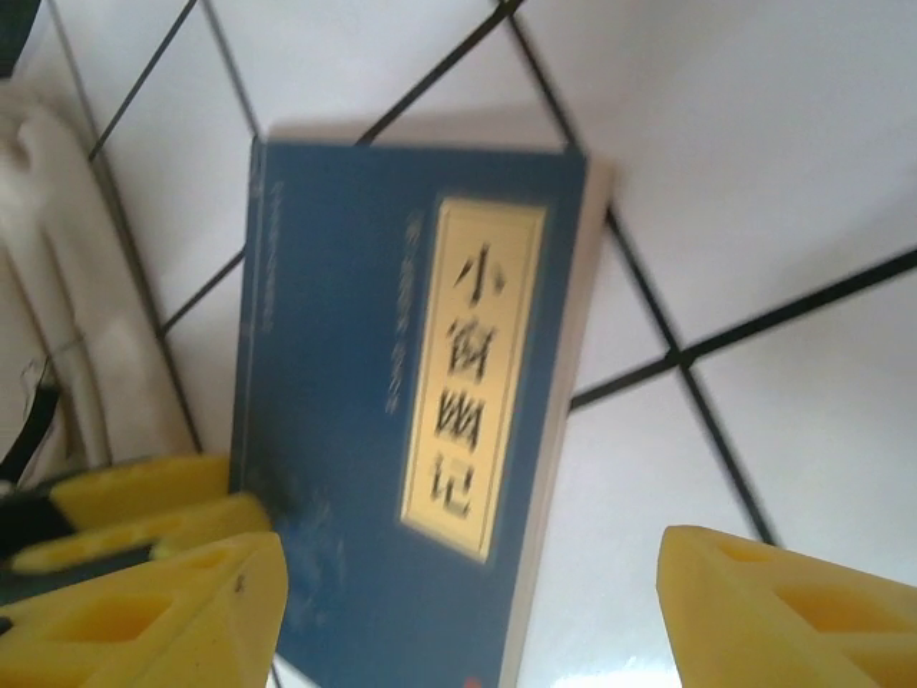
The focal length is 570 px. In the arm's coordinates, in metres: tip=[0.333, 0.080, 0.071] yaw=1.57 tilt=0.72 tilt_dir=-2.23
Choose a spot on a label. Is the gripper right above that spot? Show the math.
Label: pixel (473, 373)
Going straight down, the gripper lands at: (606, 473)
Gap right in the image ≈ -0.030 m
Gap up in the image ≈ 0.026 m
Image right, in the arm's axes = (cos(yaw), sin(yaw)) = (cos(1.57), sin(1.57)) = (0.001, 1.000)
Image up, in the arm's axes = (-sin(yaw), cos(yaw)) = (-1.000, 0.001)
Move = gap right · image right + gap up · image up = -0.030 · (0.001, 1.000) + 0.026 · (-1.000, 0.001) = (-0.026, -0.030) m
Target = tip + move = (0.333, 0.080) + (-0.026, -0.030) = (0.307, 0.050) m
Distance to move = √((-0.026)² + (-0.030)²) = 0.040 m
Lined up (within 0.02 m)? 0.040 ≥ 0.02, so no
